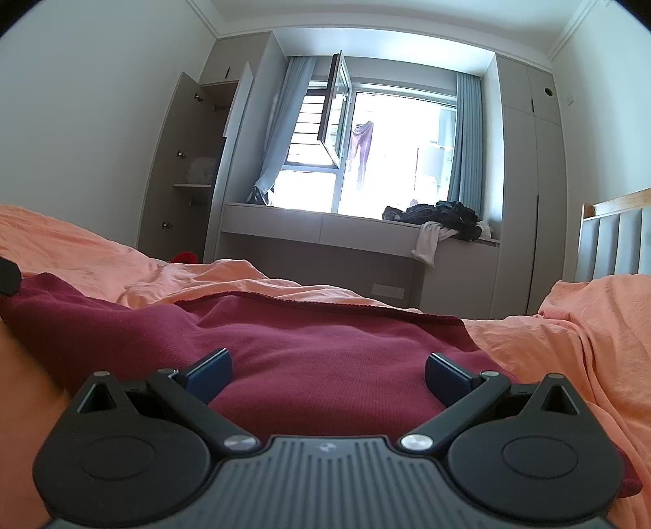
Please tell me the depth of the open wardrobe seen at (x=191, y=171) as seen from the camera.
Around 2.12 meters
Farther one, point (x=232, y=239) or the orange sheet seen at (x=578, y=346)?
Point (x=232, y=239)
Please determine how far apart point (x=232, y=239) and the orange sheet seen at (x=578, y=346) are.
Around 2.13 meters
How far apart, point to point, are point (x=336, y=233) and the open wardrobe seen at (x=191, y=171)?
Around 1.31 meters
Can you tell how far point (x=404, y=288) is from the camera?
Around 2.30 meters
How far off is point (x=524, y=366) from point (x=404, y=288)?
Around 2.03 meters
Please report the distance between the lens and point (x=254, y=165).
Around 2.22 meters
Are the camera and point (x=373, y=272) separated by more than 1 meter? Write 1 for yes and 0 for no.
1
